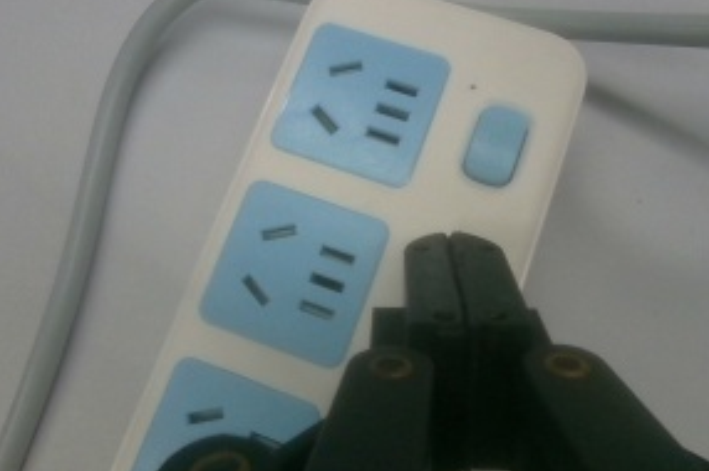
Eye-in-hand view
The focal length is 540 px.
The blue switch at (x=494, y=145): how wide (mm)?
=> 12 millimetres.
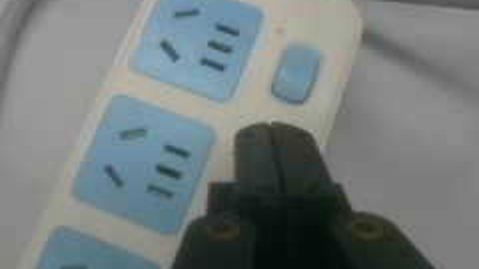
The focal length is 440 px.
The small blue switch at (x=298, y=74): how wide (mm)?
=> 12 millimetres.
